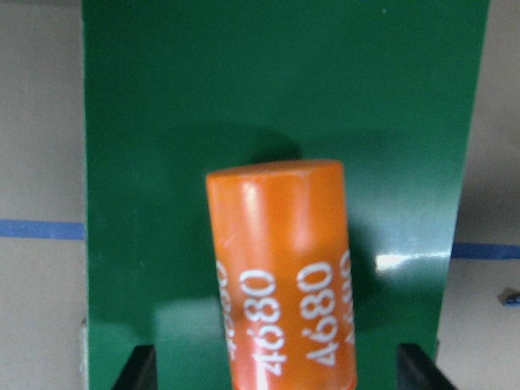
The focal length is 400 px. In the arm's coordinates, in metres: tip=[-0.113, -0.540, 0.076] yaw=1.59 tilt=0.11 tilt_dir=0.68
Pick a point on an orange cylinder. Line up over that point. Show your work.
Orange cylinder: pixel (278, 212)
Going straight down, the gripper lands at: (277, 350)
Error right in the image ≈ -0.005 m
Error up in the image ≈ 0.063 m
Image right, in the arm's axes = (cos(yaw), sin(yaw)) = (cos(1.59), sin(1.59)) = (-0.019, 1.000)
Image up, in the arm's axes = (-sin(yaw), cos(yaw)) = (-1.000, -0.019)
Move = error right × image right + error up × image up = -0.005 × (-0.019, 1.000) + 0.063 × (-1.000, -0.019) = (-0.063, -0.006) m
New position = tip + move = (-0.113, -0.540) + (-0.063, -0.006) = (-0.176, -0.546) m
Length of the move = √((-0.063)² + (-0.006)²) = 0.063 m
Lined up before moving (within 0.02 m)? 0.063 ≥ 0.02, so no
